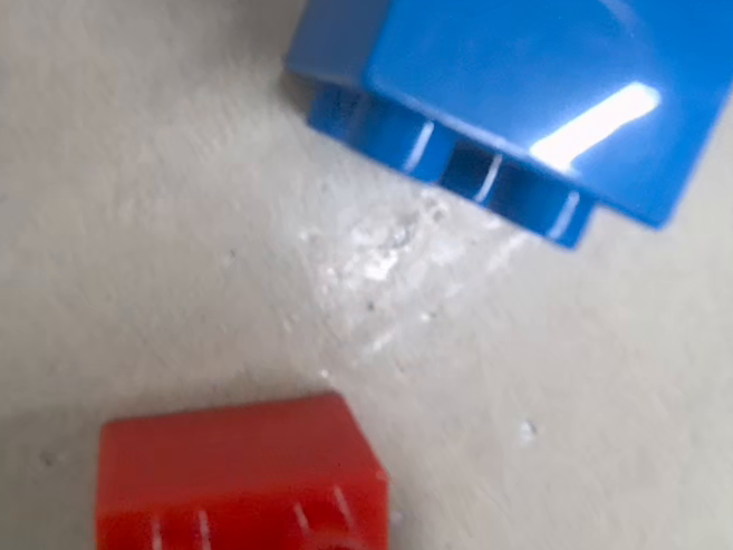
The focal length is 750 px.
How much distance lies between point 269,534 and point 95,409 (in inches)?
1.10

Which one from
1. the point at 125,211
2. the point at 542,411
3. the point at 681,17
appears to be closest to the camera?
the point at 681,17

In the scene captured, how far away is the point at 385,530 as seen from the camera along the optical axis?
86mm

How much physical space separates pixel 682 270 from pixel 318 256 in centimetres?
5.3

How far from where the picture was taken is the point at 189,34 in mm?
84

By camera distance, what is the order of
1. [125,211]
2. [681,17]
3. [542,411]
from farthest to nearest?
[542,411] → [125,211] → [681,17]

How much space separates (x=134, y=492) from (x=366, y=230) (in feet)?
0.133

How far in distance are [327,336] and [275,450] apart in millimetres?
18

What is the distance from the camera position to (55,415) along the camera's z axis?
9.1 centimetres

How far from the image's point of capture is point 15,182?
82 millimetres

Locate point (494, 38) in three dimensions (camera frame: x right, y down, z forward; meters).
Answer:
(0.010, -0.018, 0.061)

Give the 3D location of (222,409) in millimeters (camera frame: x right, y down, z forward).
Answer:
(-19, 16, 95)

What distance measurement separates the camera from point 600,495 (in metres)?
0.118

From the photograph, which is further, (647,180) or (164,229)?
(164,229)

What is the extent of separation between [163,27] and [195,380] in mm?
41

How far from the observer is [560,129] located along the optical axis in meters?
0.065

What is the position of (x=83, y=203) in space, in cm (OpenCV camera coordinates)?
(-3.4, -0.8, 8.5)

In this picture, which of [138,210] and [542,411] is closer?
[138,210]

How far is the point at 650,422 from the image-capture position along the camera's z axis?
0.117 m

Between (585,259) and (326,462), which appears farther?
(585,259)

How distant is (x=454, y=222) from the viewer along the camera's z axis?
0.326 ft

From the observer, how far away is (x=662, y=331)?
113 mm
